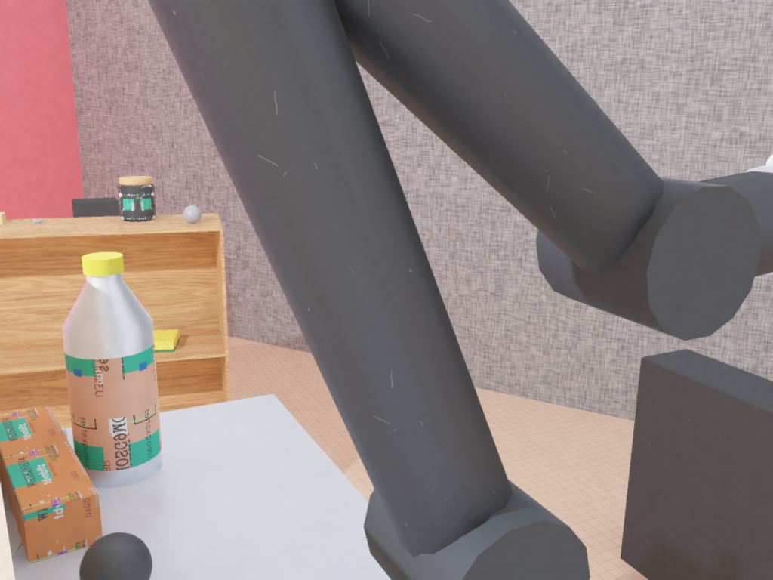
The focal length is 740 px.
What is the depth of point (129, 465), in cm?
59.6
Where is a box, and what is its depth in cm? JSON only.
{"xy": [46, 485], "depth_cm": 52.2}
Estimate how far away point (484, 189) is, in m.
3.032
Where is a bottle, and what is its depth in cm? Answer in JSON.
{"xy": [112, 377], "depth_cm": 57.3}
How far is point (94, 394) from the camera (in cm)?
57.5
